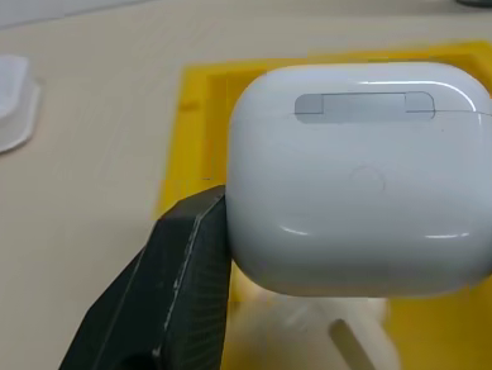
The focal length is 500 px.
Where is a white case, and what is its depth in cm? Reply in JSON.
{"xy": [367, 179], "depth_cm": 8.6}
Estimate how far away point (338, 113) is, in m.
0.092
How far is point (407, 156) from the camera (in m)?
0.088
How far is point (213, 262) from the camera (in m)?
0.081
